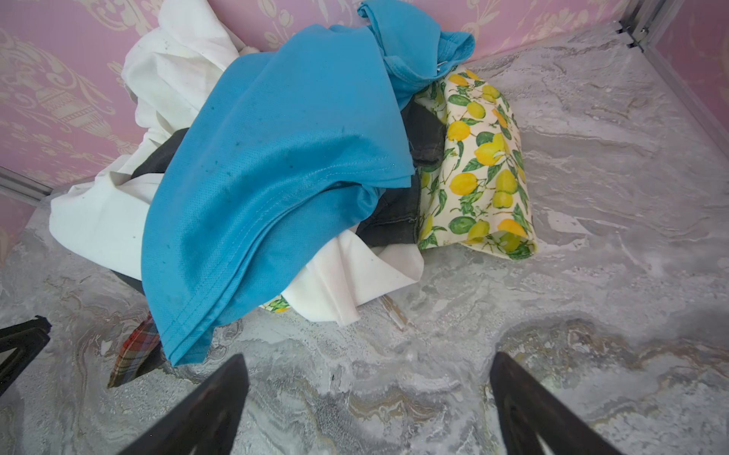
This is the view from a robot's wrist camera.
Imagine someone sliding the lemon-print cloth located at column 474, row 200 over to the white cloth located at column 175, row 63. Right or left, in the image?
Left
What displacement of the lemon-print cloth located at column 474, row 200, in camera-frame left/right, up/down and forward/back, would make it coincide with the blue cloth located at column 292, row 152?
Left by 6.1 inches, then up by 1.2 inches, then back by 1.6 inches
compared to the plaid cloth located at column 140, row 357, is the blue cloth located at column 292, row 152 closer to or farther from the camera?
Closer
